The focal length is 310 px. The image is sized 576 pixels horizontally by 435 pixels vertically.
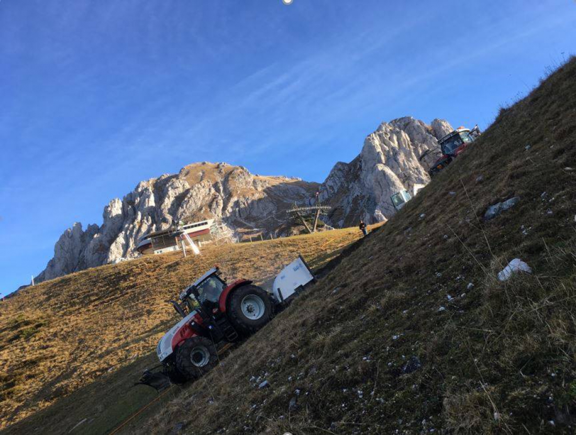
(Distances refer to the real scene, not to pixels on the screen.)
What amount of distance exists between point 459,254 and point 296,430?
443 cm

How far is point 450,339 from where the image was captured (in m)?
3.69

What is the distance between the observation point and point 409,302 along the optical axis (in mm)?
5297

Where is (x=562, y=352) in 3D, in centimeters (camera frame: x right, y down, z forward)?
(234, 115, 264)

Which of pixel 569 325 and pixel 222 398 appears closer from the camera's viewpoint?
pixel 569 325

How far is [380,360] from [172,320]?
919 inches

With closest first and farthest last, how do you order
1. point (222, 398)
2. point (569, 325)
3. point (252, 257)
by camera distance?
1. point (569, 325)
2. point (222, 398)
3. point (252, 257)

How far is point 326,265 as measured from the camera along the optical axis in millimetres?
18922

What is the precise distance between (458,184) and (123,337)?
2533 centimetres

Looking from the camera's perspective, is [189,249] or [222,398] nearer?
[222,398]

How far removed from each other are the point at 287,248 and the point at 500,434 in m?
34.7

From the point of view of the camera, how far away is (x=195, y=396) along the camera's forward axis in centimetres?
864

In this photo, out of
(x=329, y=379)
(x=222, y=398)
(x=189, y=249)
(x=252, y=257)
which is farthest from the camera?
(x=189, y=249)

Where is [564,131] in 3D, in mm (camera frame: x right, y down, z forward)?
(7127, -2225, 7961)

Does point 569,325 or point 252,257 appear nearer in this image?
point 569,325

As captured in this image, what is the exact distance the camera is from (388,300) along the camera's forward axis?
5.67 m

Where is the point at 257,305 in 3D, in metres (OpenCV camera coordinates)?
(-1.30, 3.77, 13.16)

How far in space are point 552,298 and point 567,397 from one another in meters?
1.38

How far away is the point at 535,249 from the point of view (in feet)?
15.0

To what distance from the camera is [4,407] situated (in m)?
19.0

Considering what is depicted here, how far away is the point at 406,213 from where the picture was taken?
1492 cm

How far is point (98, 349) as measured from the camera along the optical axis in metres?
23.4

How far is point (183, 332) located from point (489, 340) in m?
11.1
